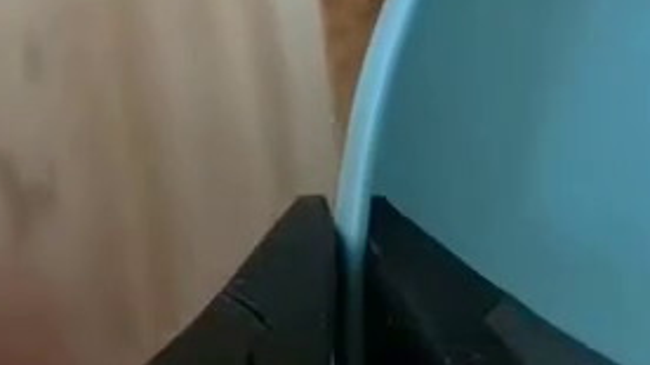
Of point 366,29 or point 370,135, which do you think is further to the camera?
point 366,29

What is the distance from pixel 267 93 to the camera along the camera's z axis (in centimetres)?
12.4

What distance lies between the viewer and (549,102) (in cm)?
13.1

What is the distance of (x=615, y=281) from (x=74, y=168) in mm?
97

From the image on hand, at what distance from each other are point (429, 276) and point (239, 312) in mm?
21

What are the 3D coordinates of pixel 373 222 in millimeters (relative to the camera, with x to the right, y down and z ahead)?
(6, 5, 96)

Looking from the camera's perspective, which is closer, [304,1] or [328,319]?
[328,319]

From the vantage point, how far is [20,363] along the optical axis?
0.118 metres

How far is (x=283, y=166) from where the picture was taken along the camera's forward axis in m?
0.127

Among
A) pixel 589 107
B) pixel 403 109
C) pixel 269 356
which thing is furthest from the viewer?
pixel 589 107

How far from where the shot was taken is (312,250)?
0.087 meters

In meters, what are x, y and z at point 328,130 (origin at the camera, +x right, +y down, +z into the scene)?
(0.000, -0.009, 0.128)

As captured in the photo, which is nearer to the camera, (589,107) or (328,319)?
(328,319)

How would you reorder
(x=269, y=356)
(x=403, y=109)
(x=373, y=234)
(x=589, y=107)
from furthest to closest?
1. (x=589, y=107)
2. (x=403, y=109)
3. (x=373, y=234)
4. (x=269, y=356)

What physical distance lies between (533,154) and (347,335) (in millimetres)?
54

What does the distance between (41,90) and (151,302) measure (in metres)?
0.038

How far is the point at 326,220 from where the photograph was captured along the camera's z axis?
9.7 centimetres

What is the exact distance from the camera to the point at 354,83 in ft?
0.423

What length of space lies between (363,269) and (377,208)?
0.014m

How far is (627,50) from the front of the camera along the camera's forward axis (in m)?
0.135

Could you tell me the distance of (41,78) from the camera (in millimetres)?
114

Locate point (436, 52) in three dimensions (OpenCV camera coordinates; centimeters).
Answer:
(1.7, -2.0, 11.5)

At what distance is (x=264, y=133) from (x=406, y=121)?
2.5cm
